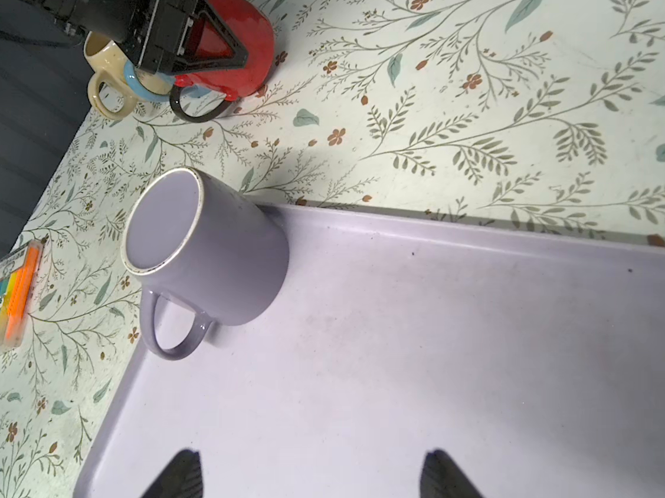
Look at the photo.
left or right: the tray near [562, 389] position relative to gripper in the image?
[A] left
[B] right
B
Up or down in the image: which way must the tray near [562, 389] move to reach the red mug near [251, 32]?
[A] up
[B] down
A
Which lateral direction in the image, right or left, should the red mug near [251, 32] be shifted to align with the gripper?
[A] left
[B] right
B
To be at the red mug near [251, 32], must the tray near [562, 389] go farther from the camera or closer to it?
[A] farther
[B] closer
A
